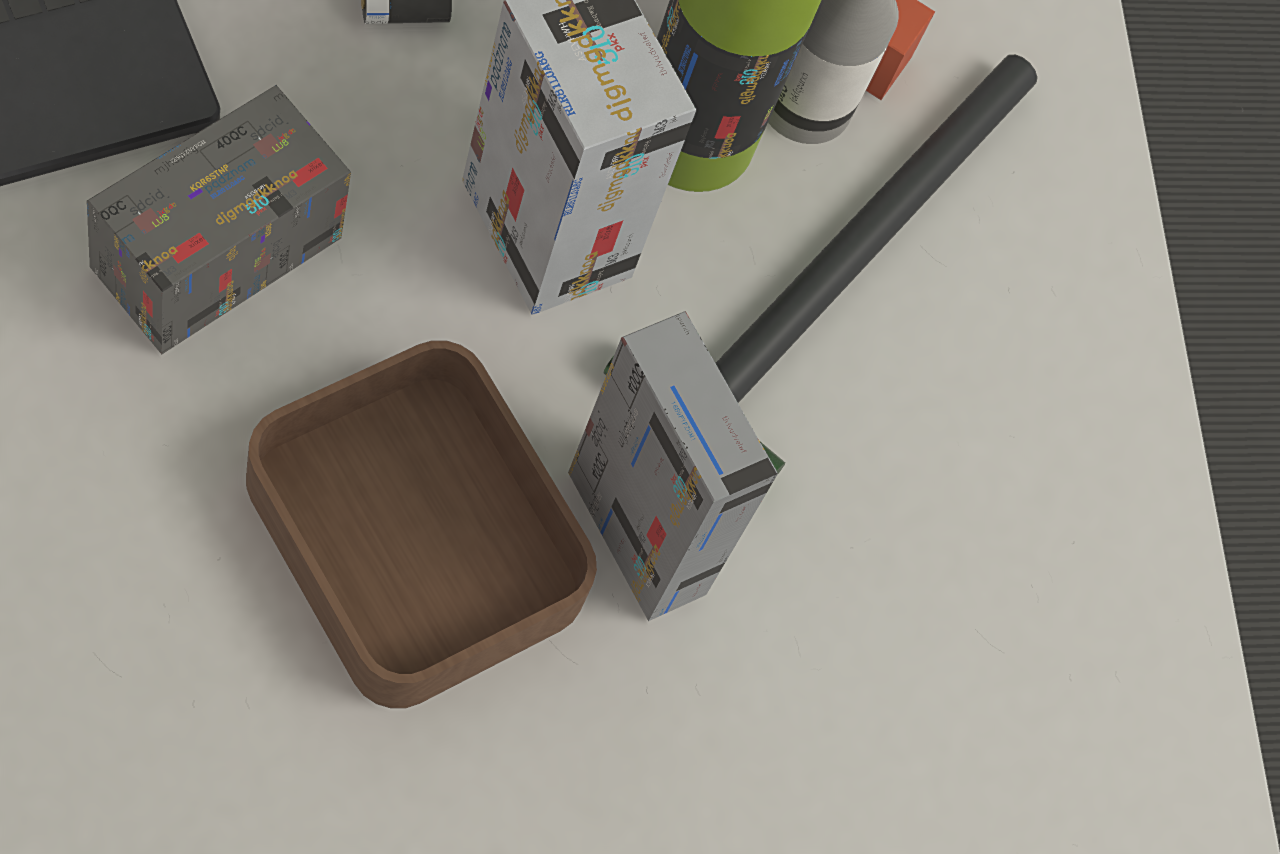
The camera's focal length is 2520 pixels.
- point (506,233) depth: 1.4 m
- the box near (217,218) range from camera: 1.3 m
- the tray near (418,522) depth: 1.4 m
